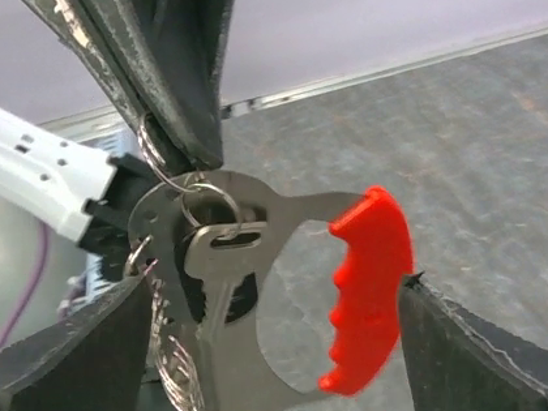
<question>how far away is the surface at (522,8) from the camera in this shot
Reply in plain English.</question>
<answer>It's 74.9 centimeters away.</answer>
<question>how far behind the surface at (389,265), depth-wise, is the surface at (291,5)? Reply in plain English.</question>
<answer>I'd say 52.3 centimeters.</answer>
<question>Which of these is closer to the viewer: the surface at (235,285) or the surface at (461,120)? Reply in plain English.</question>
<answer>The surface at (235,285), by the look of it.</answer>
<question>In this picture, how far from the camera is the surface at (149,106)? Reply in plain English.</question>
<answer>About 14.1 centimeters.</answer>
<question>Looking at this photo, what's the depth of the surface at (372,20)? Reply in plain English.</question>
<answer>The surface at (372,20) sits about 72.9 centimeters away.</answer>
